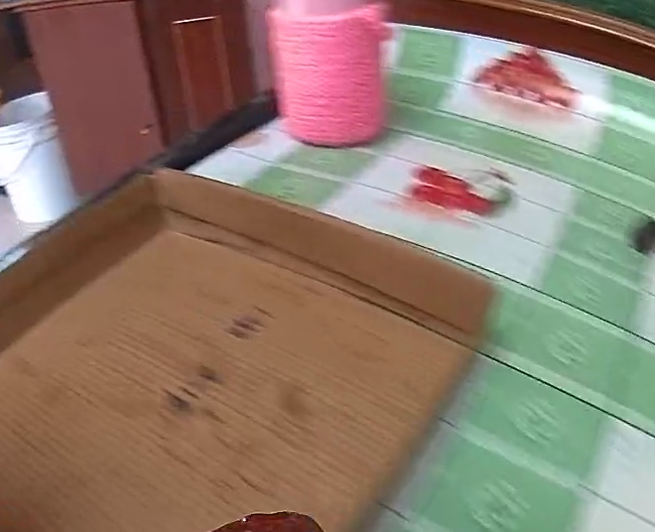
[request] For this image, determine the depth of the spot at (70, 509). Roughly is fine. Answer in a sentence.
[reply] It's about 19 cm away.
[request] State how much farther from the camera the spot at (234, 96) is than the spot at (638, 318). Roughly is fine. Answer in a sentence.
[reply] It's 117 cm deeper.
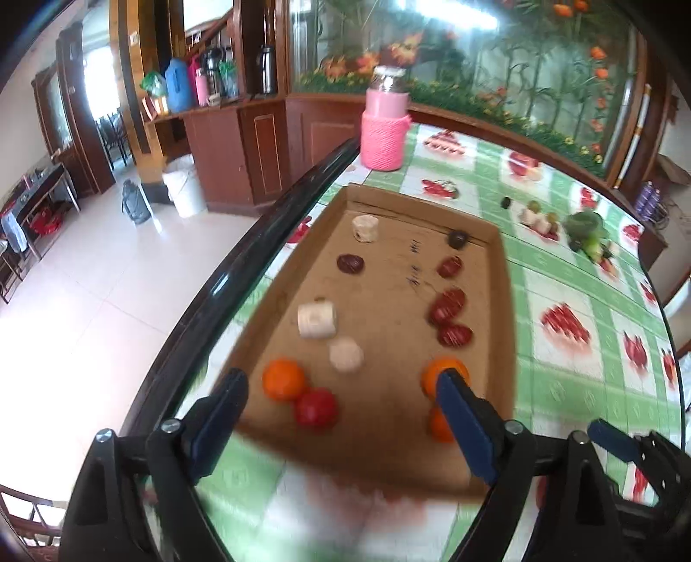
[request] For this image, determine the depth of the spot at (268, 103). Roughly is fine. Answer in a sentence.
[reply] It's about 102 cm away.
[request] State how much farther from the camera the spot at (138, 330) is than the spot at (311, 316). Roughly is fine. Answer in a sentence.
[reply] It's 82 cm deeper.
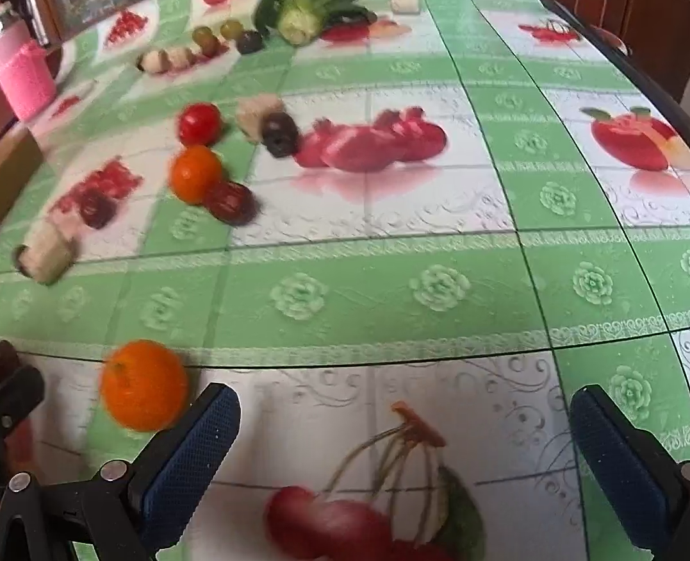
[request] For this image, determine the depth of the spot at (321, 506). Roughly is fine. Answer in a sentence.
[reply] It's about 11 cm away.
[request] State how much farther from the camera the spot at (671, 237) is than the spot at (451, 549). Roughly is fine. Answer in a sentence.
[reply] It's 5 cm deeper.
